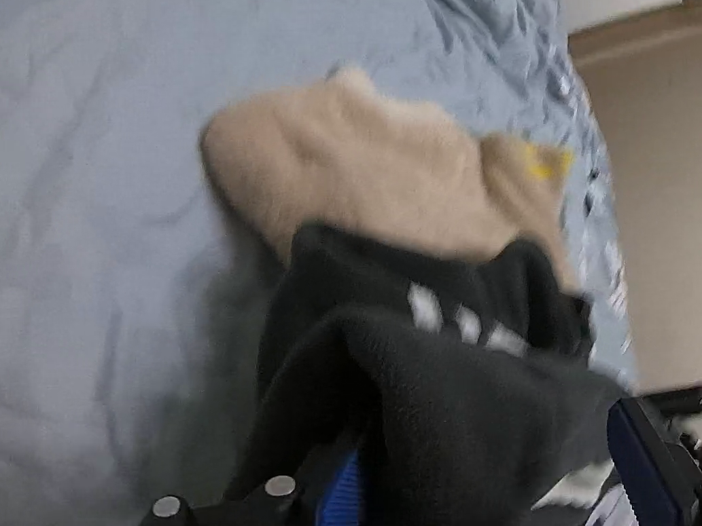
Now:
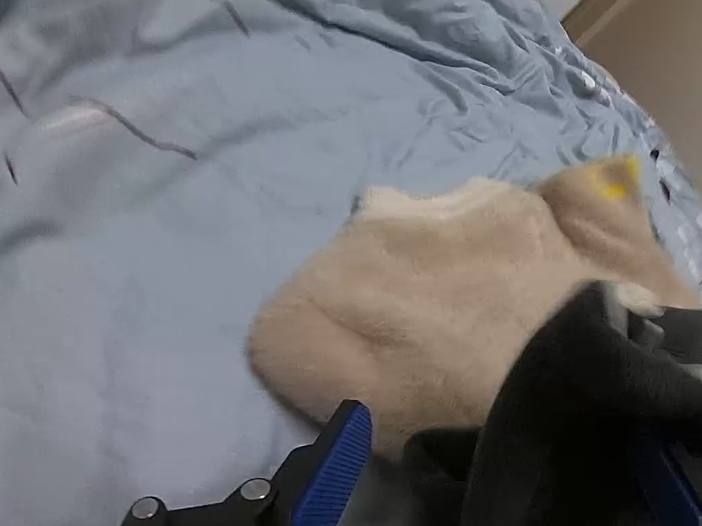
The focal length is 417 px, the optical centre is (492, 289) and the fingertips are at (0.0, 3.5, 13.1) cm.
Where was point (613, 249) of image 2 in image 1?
[518, 211]
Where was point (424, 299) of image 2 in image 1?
[355, 155]
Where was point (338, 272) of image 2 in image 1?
[301, 106]
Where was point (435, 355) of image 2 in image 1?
[351, 185]
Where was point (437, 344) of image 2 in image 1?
[355, 180]
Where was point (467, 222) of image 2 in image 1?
[410, 128]
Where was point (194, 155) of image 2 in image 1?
out of view
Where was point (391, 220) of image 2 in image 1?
[354, 95]
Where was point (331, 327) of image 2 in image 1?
[280, 137]
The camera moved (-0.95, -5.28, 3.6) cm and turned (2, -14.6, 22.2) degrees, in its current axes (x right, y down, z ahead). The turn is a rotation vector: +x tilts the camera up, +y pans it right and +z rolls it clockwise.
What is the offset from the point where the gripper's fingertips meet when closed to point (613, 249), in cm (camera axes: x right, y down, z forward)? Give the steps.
Same point in image 1: (518, 211)
Lens distortion: small
Corrected for the turn = (518, 211) rotated by (-2, 14.6, -22.2) degrees = (595, 198)
Parallax in y = 198 - 249 = -51 px
Pixels from centre = 198 - 289 = -91 px
Depth = (focal length × move down - pixels from centre × move ahead) / parallax = (417 × (-5.28) - (-91) × 3.6) / (-51) = (-2201.76 - (-327.6)) / (-51) = -1874.16 / (-51) = 36.7 cm
Right of the camera ≈ 11.0 cm
Down from the camera ≈ -3.7 cm
Offset = (right, down, depth) - fingertips = (11.0, -3.7, 36.7) - (0.0, 3.5, 13.1) = (11.0, -7.2, 23.6) cm
Would the fingertips close on that exact spot? no
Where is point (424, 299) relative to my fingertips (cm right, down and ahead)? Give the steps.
Same point in image 1: (355, 155)
Lens distortion: too large to triangulate
Depth by eye ≈ 20.9 cm
Right of the camera = (x - centre x) × depth / focal length = (424 - 492) × 20.9 / 417 = -3.4 cm
Down from the camera = (y - centre y) × depth / focal length = (299 - 289) × 20.9 / 417 = 0.5 cm
Offset = (right, down, depth) - fingertips = (-3.4, 0.5, 20.9) - (0.0, 3.5, 13.1) = (-3.4, -3.0, 7.8) cm
Would the fingertips close on that exact spot? no
